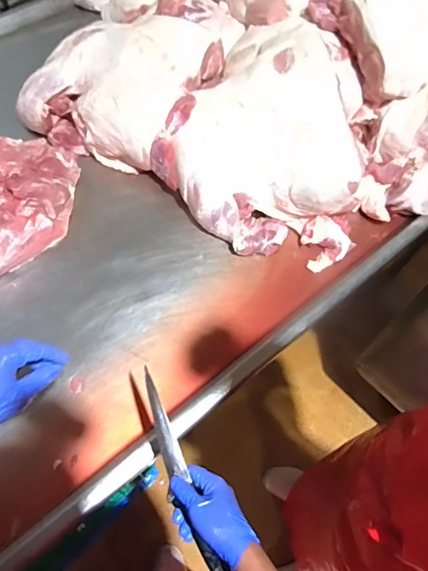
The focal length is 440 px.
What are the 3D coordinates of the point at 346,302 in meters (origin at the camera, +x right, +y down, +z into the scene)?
(0.550, 0.076, 1.854)

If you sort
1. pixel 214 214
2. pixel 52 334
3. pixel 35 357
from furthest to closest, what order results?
pixel 214 214 → pixel 52 334 → pixel 35 357

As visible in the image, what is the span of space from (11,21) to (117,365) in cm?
101.9

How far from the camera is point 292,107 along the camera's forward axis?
33.50 inches

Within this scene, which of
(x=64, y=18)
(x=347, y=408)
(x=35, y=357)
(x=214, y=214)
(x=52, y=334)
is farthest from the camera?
(x=347, y=408)

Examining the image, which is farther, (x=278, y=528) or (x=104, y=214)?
(x=278, y=528)

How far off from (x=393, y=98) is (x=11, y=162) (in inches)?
30.52

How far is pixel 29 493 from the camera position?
641 millimetres

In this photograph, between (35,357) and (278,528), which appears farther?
(278,528)

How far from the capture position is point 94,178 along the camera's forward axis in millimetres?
960

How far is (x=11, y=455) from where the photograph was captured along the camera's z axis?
26.16 inches

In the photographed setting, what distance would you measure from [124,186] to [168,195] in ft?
0.313

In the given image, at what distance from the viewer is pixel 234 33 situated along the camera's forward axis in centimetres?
106.7

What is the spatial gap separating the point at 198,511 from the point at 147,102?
29.56 inches

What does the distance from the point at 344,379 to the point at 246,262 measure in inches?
43.03

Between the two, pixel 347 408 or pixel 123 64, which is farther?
pixel 347 408

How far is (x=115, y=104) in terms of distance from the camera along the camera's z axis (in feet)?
2.983

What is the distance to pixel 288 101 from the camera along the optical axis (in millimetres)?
855

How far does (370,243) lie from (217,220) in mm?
336

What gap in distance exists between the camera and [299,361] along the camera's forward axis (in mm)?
1627

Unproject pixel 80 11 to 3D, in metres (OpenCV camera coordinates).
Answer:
(-0.366, -0.739, 1.251)

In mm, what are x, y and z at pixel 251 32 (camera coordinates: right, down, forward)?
(80, -560, 1036)

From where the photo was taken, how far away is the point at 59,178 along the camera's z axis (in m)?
0.887
